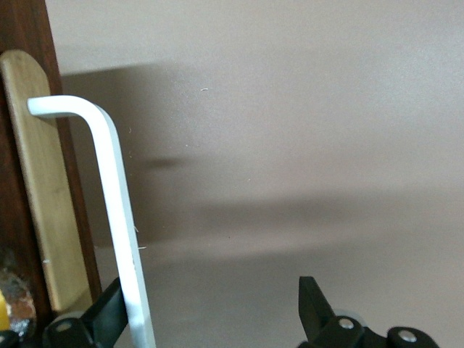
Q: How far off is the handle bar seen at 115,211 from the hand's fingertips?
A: 74 millimetres
